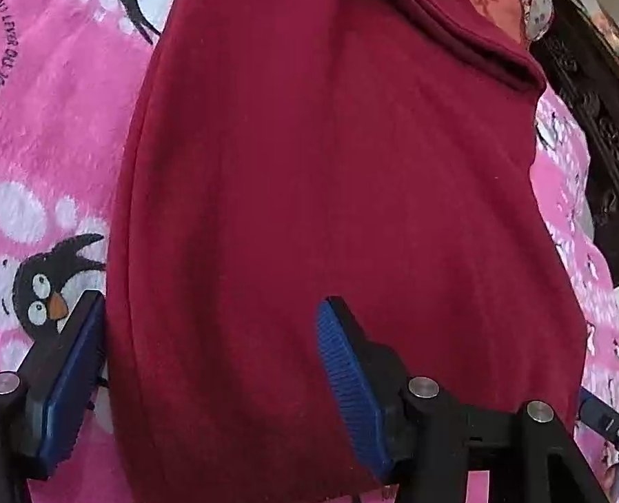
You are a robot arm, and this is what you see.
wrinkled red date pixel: not visible
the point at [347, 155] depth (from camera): 19.1 cm
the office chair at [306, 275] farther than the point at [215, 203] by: office chair not found
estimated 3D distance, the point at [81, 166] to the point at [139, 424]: 7.8 cm
